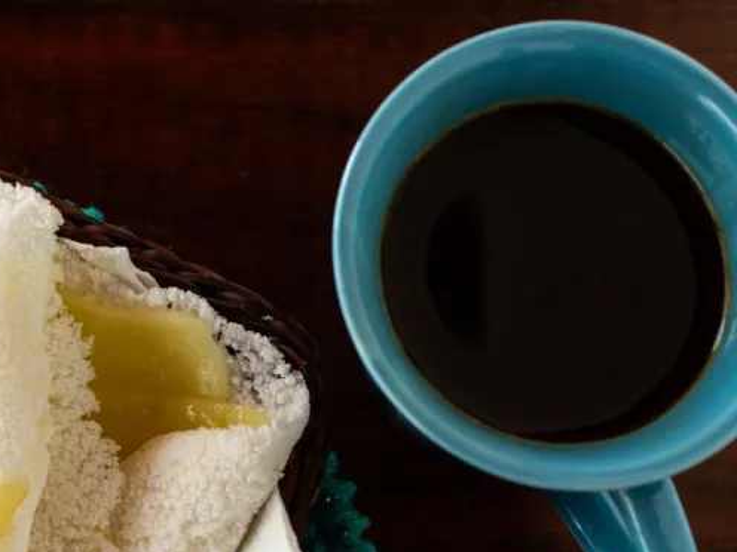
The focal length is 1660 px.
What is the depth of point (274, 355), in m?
0.37
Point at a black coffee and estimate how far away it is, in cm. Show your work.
Location: (553, 272)
Endpoints: (416, 159), (693, 382)
Apparent span = sqrt((693 - 416)**2 + (382 - 159)**2) = 356 px
Actual span ~ 7.7 cm
Distance from the camera = focal length * actual span / apparent span = 1660 * 7.7 / 356 = 35.9 cm
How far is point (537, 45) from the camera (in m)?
0.34
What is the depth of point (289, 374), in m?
0.37
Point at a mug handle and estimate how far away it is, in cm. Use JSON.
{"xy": [639, 548], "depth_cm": 33.7}
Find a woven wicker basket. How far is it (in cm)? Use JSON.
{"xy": [155, 258], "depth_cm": 36.9}
